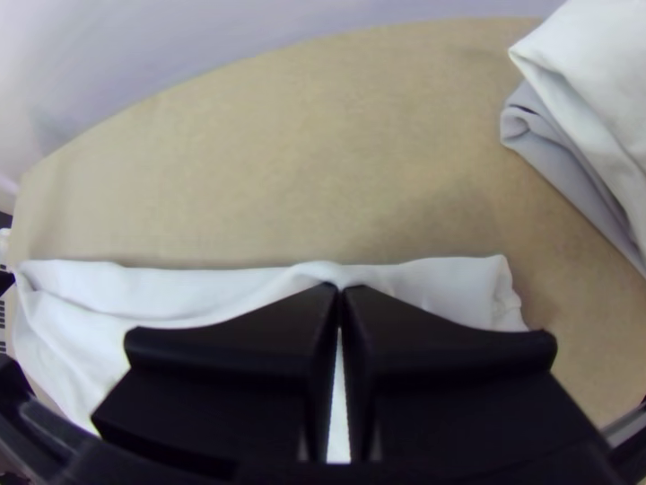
> Which of point (86, 184) or point (503, 317) is the shorter distance from the camera?
Point (503, 317), I think.
> Could you check which is nearer to the camera, point (604, 231) or point (333, 12)?
Pretty sure it's point (604, 231).
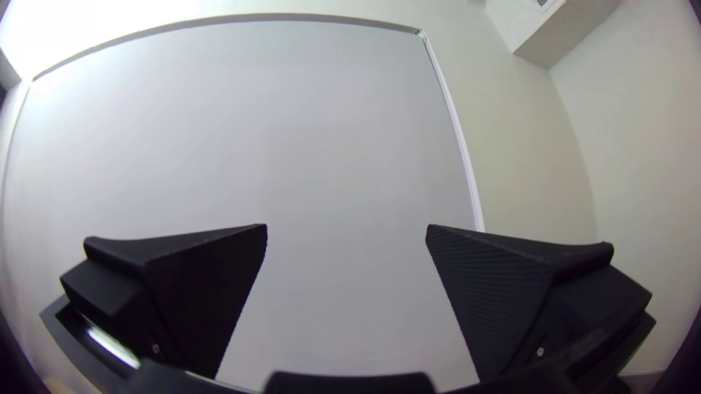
> Which of point (456, 109) or point (287, 70) is the shorter distance from the camera?
Point (287, 70), I think.
> Could you check which is nearer to the camera, point (539, 111) or point (426, 158)?
Pretty sure it's point (426, 158).
